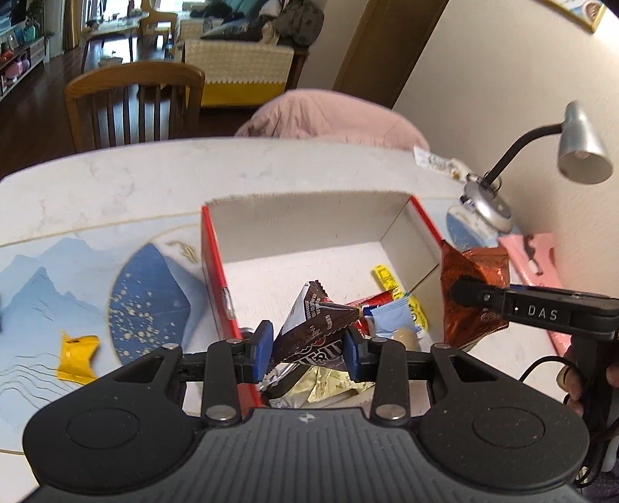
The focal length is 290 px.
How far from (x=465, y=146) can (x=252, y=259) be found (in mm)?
903

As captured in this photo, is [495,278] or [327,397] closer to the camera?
[495,278]

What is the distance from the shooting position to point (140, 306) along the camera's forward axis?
0.29 metres

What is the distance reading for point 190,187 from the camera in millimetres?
415

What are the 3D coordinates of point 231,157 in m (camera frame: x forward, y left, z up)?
(0.482, 0.134, 0.177)

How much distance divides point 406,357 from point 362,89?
2.54 m

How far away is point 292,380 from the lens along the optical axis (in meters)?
0.26

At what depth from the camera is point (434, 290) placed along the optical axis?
0.36 m

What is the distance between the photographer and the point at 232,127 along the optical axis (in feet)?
5.88

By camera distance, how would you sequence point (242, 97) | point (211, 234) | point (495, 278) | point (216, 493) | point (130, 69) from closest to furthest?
1. point (216, 493)
2. point (495, 278)
3. point (211, 234)
4. point (130, 69)
5. point (242, 97)

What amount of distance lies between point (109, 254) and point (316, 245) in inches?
11.11

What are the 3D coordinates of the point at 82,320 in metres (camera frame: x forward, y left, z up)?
(0.254, 0.258, -0.073)

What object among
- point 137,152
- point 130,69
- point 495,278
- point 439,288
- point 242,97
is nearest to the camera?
point 495,278

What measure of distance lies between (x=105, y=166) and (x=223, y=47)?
145.1 cm

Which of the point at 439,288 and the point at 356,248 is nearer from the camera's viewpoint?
the point at 439,288

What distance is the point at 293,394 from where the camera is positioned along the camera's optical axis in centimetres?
27.3

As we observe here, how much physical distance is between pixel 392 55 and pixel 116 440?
2643 millimetres

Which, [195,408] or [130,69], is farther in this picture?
[130,69]

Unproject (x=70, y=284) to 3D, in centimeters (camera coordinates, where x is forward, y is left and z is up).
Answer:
(27.0, 29.2, -3.4)

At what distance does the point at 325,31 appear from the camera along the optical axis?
1550 millimetres

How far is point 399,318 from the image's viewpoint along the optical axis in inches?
12.13

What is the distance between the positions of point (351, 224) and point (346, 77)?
2.10 m

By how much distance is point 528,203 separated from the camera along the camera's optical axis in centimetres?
68.5
